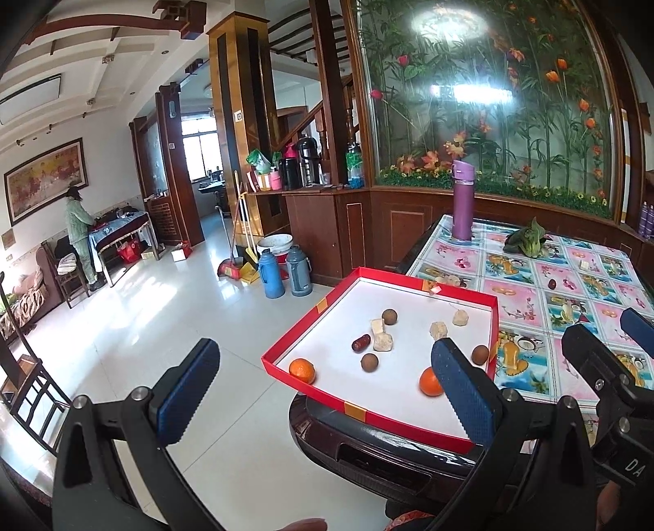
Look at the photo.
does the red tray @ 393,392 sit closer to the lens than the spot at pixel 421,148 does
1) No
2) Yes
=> 2
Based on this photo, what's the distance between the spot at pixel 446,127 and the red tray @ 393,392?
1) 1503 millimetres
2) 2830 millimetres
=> 1
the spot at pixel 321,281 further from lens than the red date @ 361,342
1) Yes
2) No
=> 1
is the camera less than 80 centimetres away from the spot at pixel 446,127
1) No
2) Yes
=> 1
